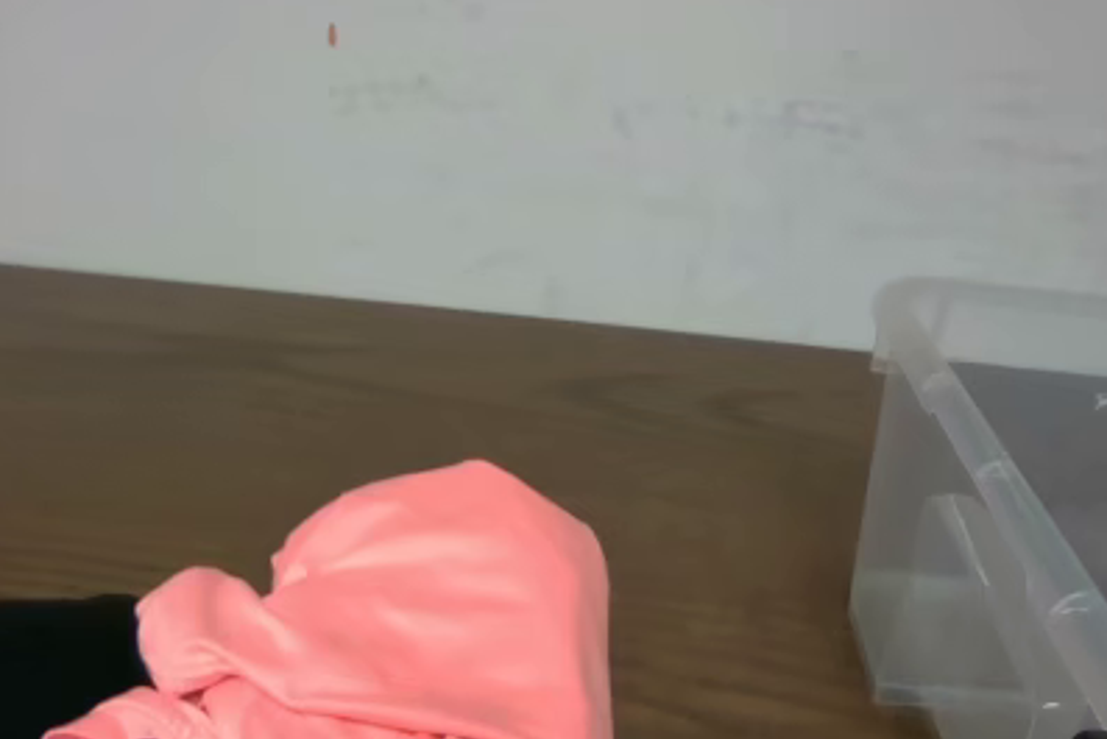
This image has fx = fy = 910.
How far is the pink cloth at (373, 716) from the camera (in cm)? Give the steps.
Physical size ≈ 15.1 cm
Edge pixels: (56, 728), (608, 708)
Apparent size = sqrt((608 - 56)^2 + (728 - 708)^2) = 552 px
Depth = focal length * physical size / apparent size = 910 * 15.1 / 552 = 24.9 cm
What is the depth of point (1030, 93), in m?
0.531
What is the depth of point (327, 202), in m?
0.586
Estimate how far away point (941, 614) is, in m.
0.300
